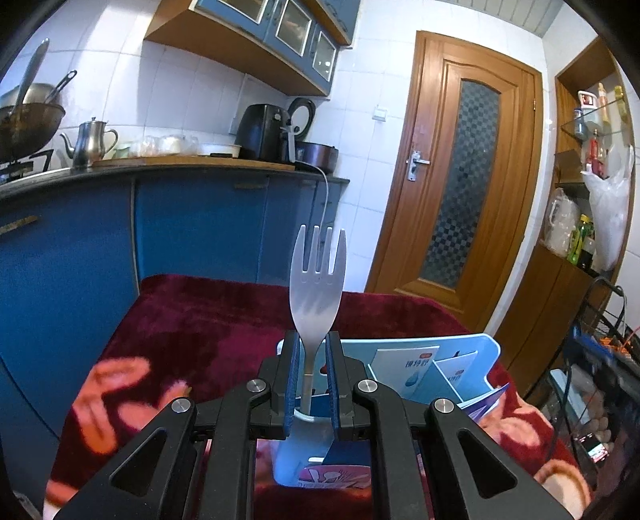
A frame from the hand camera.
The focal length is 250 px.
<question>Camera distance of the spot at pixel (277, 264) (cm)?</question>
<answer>101.4 cm</answer>
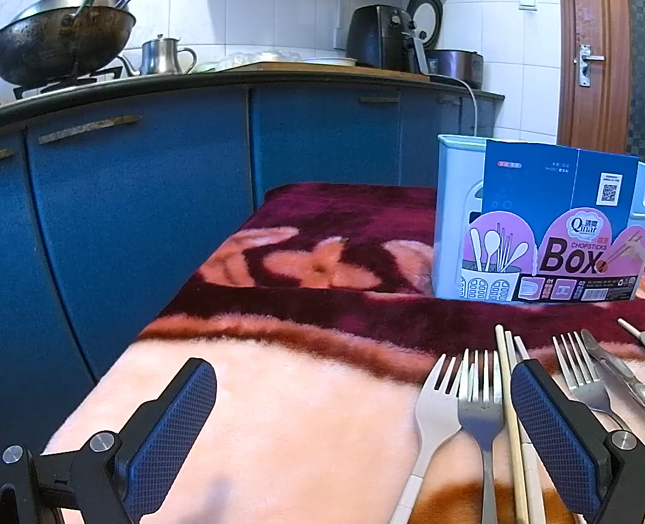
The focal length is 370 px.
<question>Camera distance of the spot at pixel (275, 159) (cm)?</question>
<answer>67.5 cm</answer>
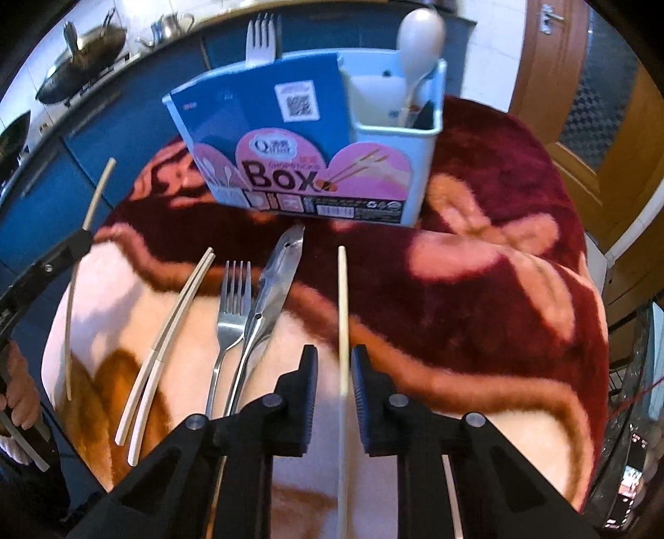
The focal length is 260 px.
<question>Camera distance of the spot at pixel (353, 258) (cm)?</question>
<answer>16.4 cm</answer>
